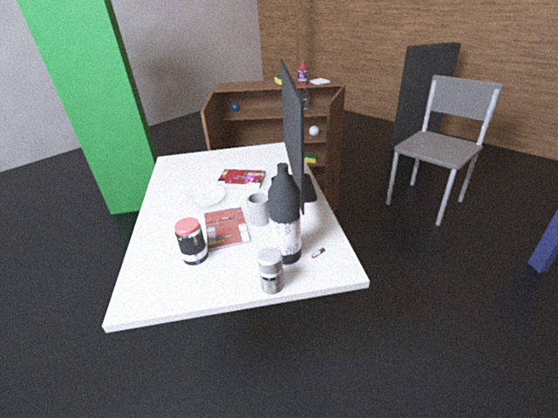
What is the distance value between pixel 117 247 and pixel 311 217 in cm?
160.9

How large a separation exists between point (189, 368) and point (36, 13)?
202.6cm

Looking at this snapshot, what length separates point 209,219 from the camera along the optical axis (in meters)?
1.136

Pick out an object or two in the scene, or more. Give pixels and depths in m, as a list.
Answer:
- monitor [299, 131]: 0.881 m
- bottle [285, 214]: 0.840 m
- book [226, 228]: 1.086 m
- can [270, 270]: 0.799 m

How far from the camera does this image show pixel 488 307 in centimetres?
162.3

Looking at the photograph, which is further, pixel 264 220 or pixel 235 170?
pixel 235 170

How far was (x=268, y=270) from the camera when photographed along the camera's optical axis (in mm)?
799

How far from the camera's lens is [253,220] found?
1.094 metres

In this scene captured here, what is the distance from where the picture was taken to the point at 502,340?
1477mm

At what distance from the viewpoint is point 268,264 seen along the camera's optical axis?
78.8 cm

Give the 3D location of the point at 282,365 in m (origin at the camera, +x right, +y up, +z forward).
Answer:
(0.014, -0.707, 1.433)

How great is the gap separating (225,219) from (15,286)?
1.666m

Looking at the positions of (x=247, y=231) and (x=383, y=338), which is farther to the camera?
(x=383, y=338)

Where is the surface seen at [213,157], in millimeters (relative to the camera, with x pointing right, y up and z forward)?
(-328, 258, 1581)

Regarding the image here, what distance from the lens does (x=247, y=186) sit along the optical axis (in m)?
1.305

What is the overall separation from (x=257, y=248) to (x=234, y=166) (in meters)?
0.589

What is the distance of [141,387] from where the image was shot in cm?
138.3

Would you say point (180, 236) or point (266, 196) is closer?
point (180, 236)
